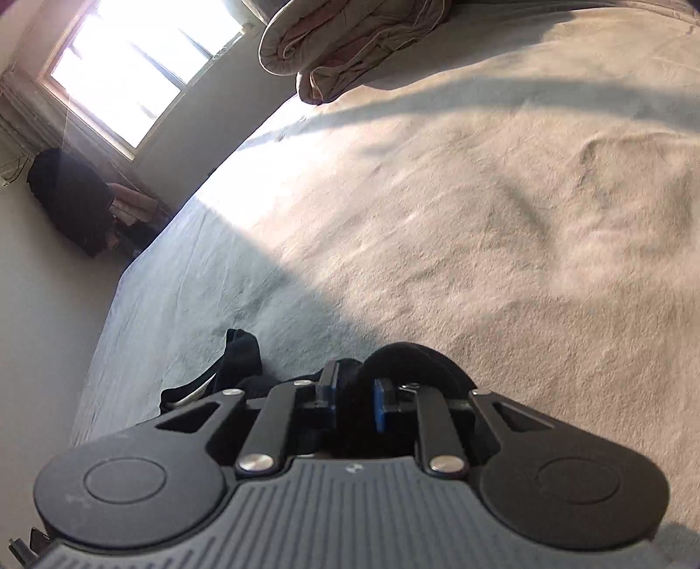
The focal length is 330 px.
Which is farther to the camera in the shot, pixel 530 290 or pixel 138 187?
pixel 138 187

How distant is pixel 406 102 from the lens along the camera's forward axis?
0.398 metres

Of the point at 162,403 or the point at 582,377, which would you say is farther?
the point at 162,403

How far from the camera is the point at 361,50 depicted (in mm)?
613

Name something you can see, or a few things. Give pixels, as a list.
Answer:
- black sleeve (411,363)

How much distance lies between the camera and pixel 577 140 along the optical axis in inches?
7.32

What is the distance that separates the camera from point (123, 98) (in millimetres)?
1723

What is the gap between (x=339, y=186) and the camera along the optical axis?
0.381 metres

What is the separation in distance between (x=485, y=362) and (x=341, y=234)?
7.90 inches

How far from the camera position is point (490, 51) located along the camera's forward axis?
332mm

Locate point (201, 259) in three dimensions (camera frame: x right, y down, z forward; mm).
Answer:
(-305, -63, 612)

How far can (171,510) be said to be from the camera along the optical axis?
1.53 inches

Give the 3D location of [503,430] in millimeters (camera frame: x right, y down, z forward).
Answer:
(35, 32, 64)

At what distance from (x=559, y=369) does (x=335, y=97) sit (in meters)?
0.739

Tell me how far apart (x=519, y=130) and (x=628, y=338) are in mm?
202

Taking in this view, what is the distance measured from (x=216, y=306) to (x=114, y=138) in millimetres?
2524

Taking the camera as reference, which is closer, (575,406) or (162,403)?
(575,406)

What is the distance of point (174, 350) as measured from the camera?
0.460 m
